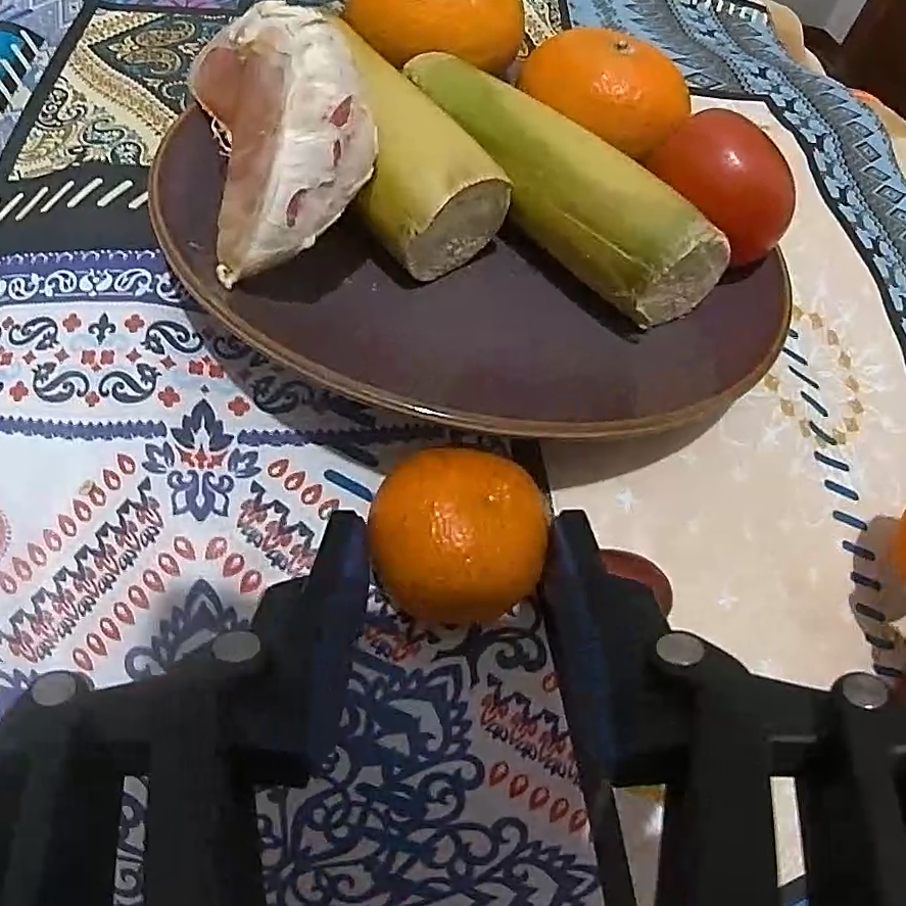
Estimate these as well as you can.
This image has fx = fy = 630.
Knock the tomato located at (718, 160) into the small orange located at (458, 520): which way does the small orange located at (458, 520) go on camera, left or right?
left
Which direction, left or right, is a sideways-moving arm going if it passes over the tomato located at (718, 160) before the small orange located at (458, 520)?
left
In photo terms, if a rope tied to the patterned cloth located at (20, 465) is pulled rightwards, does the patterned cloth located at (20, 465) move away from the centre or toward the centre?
toward the centre
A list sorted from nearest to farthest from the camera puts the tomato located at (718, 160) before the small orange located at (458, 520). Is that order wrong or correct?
wrong
